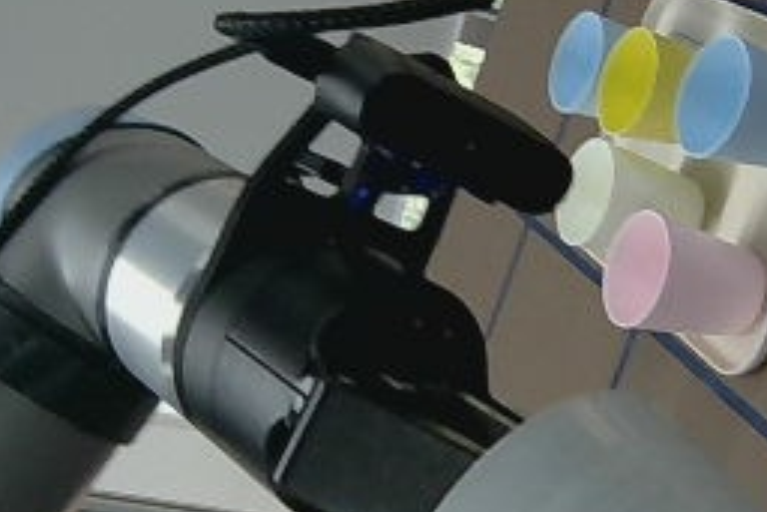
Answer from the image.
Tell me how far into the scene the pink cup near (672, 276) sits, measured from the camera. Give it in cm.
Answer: 85.3 centimetres
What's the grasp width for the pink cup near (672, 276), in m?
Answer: 0.064 metres
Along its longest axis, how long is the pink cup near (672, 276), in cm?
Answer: 10.0 centimetres
